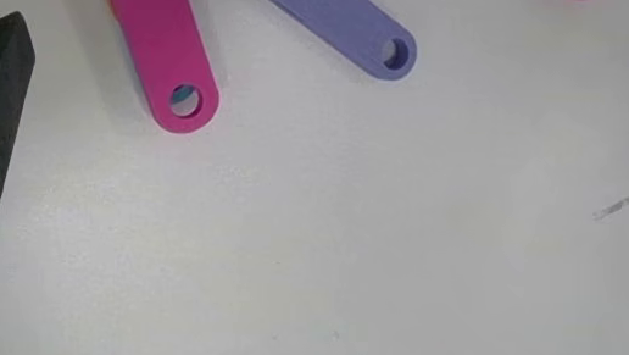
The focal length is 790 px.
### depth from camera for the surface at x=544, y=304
approximately 0.315 m

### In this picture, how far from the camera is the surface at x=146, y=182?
approximately 0.233 m

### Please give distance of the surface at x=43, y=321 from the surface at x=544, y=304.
approximately 0.187 m

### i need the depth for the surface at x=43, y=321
approximately 0.229 m

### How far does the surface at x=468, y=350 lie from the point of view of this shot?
approximately 0.303 m

